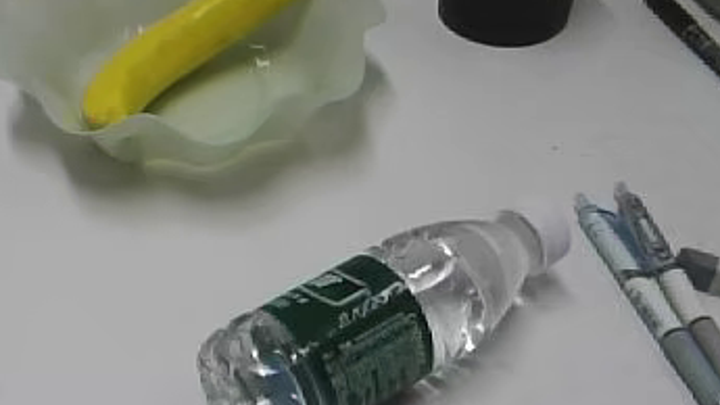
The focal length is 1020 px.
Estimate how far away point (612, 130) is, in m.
0.549
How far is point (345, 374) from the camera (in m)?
0.375
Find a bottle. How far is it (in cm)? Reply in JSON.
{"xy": [299, 366], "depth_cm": 36.8}
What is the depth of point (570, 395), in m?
0.434
